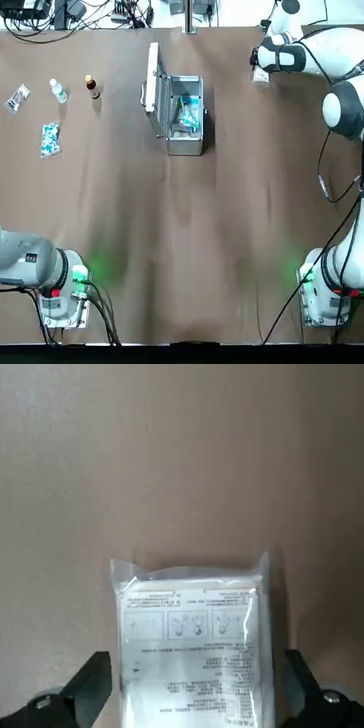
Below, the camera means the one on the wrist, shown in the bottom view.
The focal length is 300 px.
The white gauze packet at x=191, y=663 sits 17 millimetres from the gripper's fingertips.
